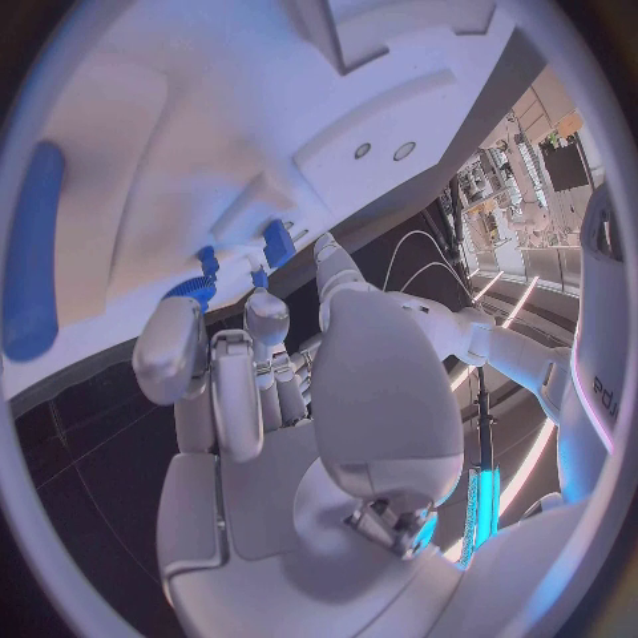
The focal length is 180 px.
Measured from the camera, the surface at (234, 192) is 8.8 cm away.
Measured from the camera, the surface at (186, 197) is 6.8 cm away.
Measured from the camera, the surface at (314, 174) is 10.2 cm away.
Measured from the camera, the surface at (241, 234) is 12.2 cm away.
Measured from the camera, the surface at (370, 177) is 14.0 cm away.
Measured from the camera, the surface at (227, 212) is 9.9 cm away.
